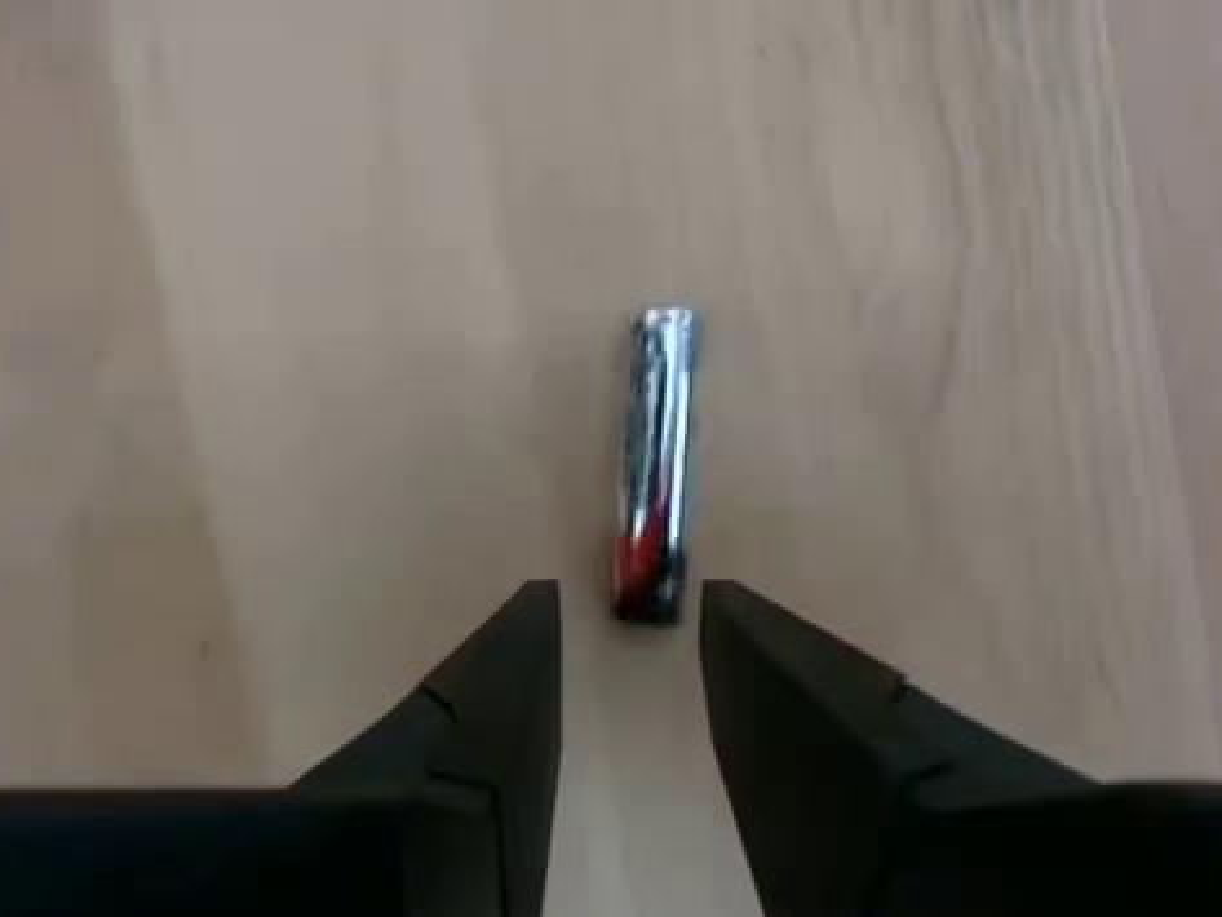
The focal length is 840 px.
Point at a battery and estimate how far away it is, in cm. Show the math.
Location: (654, 479)
Endpoints: (646, 620), (665, 308)
Size in pixels = √((665 - 646)² + (620 - 308)²) = 313 px
Physical size ≈ 4.2 cm
Distance = focal length × physical size / size in pixels = 840 × 4.2 / 313 = 11.3 cm
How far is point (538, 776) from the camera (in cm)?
8.2
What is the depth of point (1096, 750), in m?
0.12
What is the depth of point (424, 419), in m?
0.11
